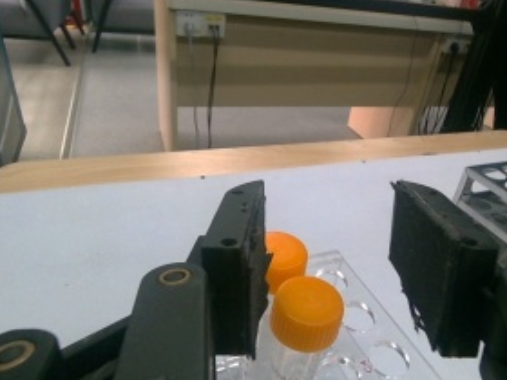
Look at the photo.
So how far away from us is the orange cap at pixel (306, 308) in this picture (inches)? Just the number.
4.4

Does the orange cap at pixel (306, 308) stretch wider than 2 inches?
no

